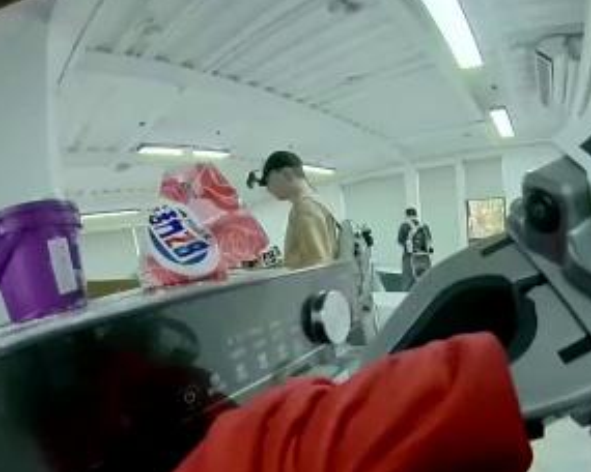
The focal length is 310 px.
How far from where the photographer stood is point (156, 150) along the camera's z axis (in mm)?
3565

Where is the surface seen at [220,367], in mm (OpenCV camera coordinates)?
(-63, 104, 237)

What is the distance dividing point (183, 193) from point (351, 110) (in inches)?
156.34

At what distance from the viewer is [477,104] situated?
3525 mm

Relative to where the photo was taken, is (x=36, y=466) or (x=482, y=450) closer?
(x=482, y=450)

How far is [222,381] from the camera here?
0.770ft

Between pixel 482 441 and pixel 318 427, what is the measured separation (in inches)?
2.28

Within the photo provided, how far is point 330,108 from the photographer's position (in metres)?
3.983

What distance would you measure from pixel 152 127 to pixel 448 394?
4107mm

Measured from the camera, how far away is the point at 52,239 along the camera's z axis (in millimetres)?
432

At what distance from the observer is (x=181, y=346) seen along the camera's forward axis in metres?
0.218

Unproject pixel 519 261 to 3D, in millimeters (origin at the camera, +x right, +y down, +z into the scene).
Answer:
(95, 5, 119)

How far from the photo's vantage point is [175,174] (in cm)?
52.6

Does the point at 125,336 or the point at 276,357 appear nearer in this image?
the point at 125,336

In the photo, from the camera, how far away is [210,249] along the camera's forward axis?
500 millimetres

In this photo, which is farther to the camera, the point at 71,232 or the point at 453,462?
the point at 71,232

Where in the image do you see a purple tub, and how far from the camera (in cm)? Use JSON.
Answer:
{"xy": [34, 255], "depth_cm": 40.7}

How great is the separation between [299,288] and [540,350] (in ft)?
0.867

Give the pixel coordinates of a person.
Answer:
(297, 220)
